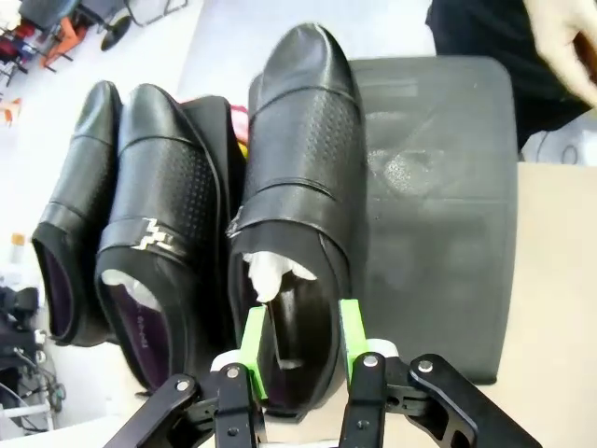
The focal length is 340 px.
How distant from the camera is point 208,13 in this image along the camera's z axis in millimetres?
1805

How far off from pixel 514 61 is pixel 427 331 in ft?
1.187

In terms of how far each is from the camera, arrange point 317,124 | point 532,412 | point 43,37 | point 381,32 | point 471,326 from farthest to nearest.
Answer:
point 43,37 > point 381,32 > point 532,412 > point 471,326 > point 317,124

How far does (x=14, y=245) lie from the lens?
226.3 cm

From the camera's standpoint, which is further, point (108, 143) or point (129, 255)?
point (108, 143)

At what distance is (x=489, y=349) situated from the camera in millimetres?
223

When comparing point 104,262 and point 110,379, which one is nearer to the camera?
point 104,262

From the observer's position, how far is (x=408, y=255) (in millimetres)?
241

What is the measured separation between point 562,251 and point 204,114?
1.213ft

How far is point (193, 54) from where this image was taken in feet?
5.768

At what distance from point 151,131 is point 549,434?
0.487 meters

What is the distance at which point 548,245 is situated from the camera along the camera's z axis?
0.273 meters

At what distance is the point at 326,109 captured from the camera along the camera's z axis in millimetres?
205

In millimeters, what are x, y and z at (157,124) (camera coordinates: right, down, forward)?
(-120, -89, 261)

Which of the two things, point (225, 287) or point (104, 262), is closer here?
point (104, 262)

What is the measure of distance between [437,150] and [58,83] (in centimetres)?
360.6

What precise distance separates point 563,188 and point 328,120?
267 millimetres

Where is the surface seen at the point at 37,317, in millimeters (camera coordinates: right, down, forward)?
(-2022, 679, 2003)

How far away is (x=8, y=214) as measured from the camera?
2.451 meters

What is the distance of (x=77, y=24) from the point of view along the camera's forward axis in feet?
7.896

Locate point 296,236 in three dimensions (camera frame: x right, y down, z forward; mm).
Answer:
(-1, 3, 168)

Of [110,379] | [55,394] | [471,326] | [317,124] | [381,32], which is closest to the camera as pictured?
[317,124]

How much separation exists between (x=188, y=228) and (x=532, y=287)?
1.035 feet
